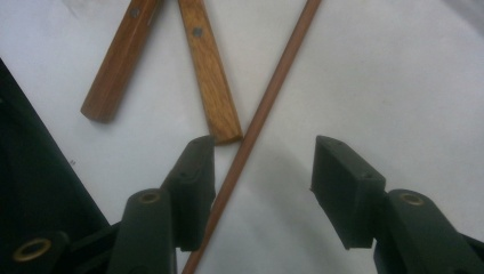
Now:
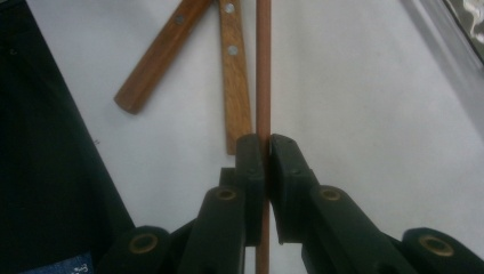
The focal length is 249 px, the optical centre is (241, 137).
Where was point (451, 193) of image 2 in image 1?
out of view
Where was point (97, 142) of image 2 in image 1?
[73, 162]
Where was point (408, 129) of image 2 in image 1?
[420, 76]
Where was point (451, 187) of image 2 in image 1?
out of view
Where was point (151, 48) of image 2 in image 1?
[110, 49]
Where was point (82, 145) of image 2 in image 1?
[64, 172]
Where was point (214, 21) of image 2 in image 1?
[175, 8]
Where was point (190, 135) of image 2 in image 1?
[170, 134]
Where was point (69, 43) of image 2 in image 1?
[31, 67]
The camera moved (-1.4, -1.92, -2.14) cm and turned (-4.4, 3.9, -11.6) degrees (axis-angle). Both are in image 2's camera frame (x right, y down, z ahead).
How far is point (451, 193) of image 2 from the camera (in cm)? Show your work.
In image 1: out of view, so can't triangulate
Depth ≈ 15.7 cm
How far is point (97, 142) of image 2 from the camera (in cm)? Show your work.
In image 1: (73, 162)
Lens distortion: small
Corrected for the turn = (73, 162) rotated by (4.4, -3.9, 11.6) degrees = (47, 106)
Shift in x = 47 − 97 = -50 px
Pixels from centre = 47 − 241 = -194 px
Depth = (focal length × move right − pixels from centre × move ahead) ÷ shift = (249 × (-1.4) − (-194) × (-2.14)) ÷ (-50) = (-348.6 − 415.16) ÷ (-50) = -763.76 ÷ (-50) = 15.3 cm
